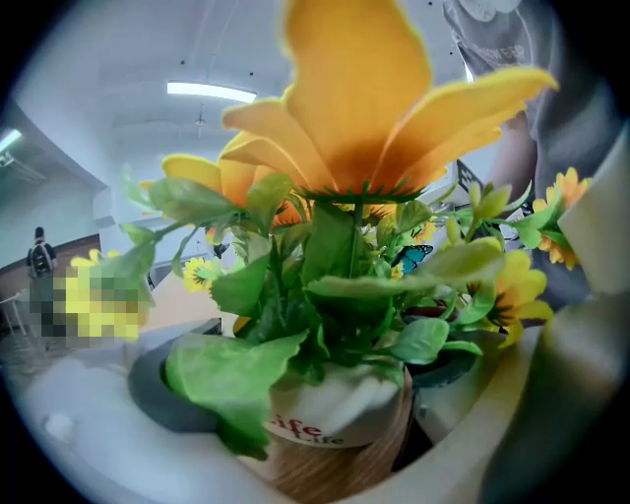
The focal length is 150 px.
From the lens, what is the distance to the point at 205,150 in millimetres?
2267

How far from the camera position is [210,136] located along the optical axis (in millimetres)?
2249

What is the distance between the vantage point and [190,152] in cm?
209.2
